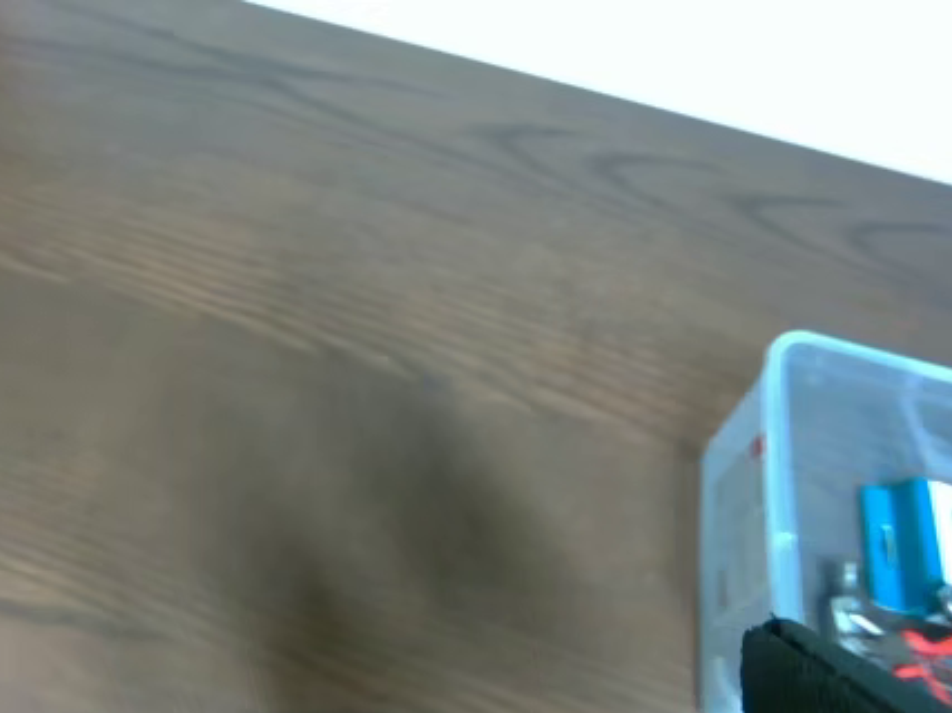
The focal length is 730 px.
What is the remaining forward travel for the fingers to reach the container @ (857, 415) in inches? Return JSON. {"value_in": 10.9}
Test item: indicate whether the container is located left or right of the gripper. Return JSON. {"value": "right"}
